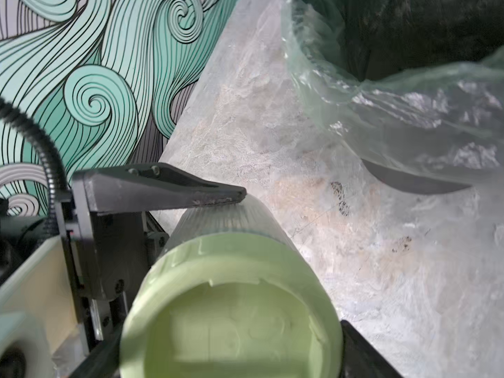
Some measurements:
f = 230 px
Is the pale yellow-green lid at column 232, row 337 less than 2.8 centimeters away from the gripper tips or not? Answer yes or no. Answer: Yes.
